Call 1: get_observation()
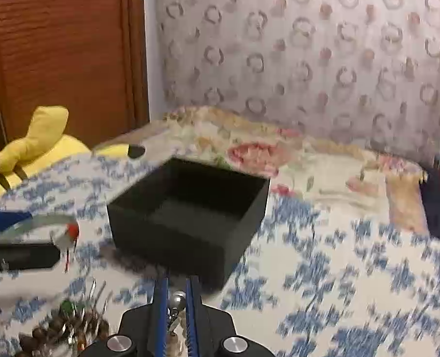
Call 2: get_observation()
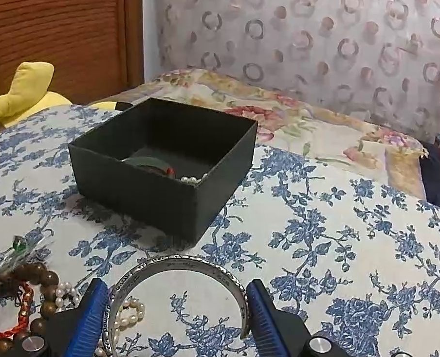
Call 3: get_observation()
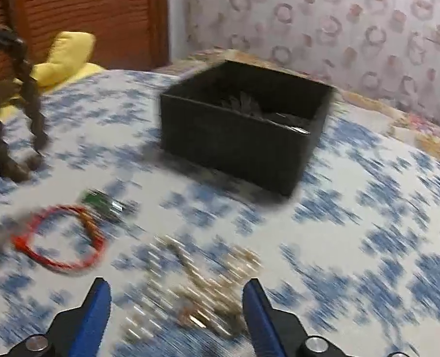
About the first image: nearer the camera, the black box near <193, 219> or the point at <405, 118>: The black box near <193, 219>.
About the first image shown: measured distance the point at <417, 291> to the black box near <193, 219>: 0.276 m.
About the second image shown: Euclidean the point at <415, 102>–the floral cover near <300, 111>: 1.092 m.
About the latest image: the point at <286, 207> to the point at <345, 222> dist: 0.048 m.
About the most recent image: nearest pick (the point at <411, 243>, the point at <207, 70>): The point at <411, 243>.
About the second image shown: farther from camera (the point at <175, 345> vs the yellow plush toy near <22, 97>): The yellow plush toy near <22, 97>.
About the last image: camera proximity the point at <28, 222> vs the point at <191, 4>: The point at <28, 222>.
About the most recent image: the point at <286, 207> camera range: 0.221 m.
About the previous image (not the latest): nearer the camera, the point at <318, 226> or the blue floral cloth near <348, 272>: The blue floral cloth near <348, 272>.
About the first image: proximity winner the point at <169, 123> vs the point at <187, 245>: The point at <187, 245>.
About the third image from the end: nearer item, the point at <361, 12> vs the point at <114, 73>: The point at <114, 73>.
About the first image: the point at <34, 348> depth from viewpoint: 0.171 m.
